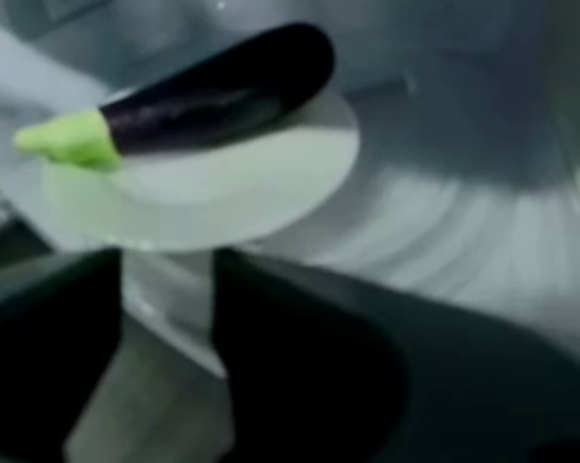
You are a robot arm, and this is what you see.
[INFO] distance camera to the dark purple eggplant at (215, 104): 0.131 metres
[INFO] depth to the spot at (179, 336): 0.142 metres
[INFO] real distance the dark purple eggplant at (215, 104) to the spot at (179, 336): 0.099 metres
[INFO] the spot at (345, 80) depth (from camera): 0.208 metres
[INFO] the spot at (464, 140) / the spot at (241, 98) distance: 0.119 metres
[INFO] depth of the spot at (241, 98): 0.133 metres
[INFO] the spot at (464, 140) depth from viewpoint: 0.174 metres
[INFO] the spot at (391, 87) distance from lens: 0.203 metres
